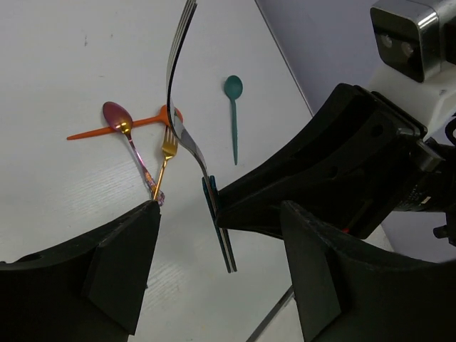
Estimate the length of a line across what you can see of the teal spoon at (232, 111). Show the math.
Actual size ≈ 14.3 cm
Edges: (232, 75), (232, 147)
Apparent size = 147 − 75 = 72 px
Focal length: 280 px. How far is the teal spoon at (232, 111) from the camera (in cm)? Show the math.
Depth = focal length × actual size ÷ apparent size = 280 × 14.3 ÷ 72 = 55.6 cm
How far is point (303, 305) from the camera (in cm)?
10.4
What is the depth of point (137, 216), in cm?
11.5
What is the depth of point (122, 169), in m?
0.377
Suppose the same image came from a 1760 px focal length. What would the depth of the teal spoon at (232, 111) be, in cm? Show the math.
Depth = focal length × actual size ÷ apparent size = 1760 × 14.3 ÷ 72 = 349.6 cm
